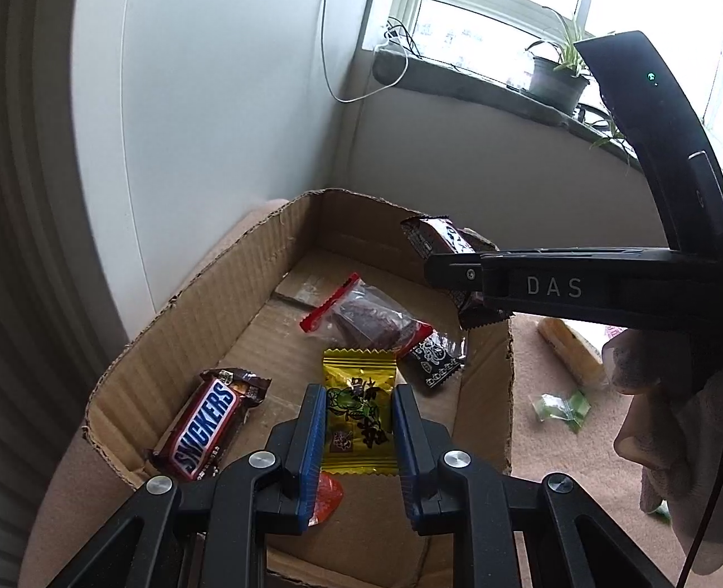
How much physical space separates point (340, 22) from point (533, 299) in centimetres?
56.4

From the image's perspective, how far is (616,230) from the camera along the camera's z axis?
696 millimetres

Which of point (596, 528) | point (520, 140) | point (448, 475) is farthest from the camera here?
point (520, 140)

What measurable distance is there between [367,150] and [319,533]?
0.738 metres

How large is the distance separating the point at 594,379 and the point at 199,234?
0.366 metres

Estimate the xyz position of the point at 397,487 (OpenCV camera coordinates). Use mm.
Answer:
(20, 103, 161)

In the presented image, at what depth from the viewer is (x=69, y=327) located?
0.695 ft

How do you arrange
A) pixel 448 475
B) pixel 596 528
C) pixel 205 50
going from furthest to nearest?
pixel 205 50
pixel 448 475
pixel 596 528

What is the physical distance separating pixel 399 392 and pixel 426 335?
95 mm

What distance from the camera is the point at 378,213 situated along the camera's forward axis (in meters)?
0.286

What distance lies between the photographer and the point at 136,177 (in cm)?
17.0

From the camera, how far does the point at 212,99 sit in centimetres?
22.2

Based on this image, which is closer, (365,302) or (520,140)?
(365,302)

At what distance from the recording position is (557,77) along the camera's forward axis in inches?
22.47

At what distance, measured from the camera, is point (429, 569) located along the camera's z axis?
0.398 ft

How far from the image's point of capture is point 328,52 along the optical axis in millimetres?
441

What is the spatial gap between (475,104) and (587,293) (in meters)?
0.689

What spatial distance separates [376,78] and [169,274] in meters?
0.600

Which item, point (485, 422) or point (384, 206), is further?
point (384, 206)

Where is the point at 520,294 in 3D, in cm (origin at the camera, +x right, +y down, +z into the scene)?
(5.1, 0.0, 10.1)

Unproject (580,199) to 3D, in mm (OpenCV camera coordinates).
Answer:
(525, -230, 680)

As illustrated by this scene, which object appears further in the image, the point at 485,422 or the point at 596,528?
the point at 485,422

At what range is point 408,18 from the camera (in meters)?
1.050
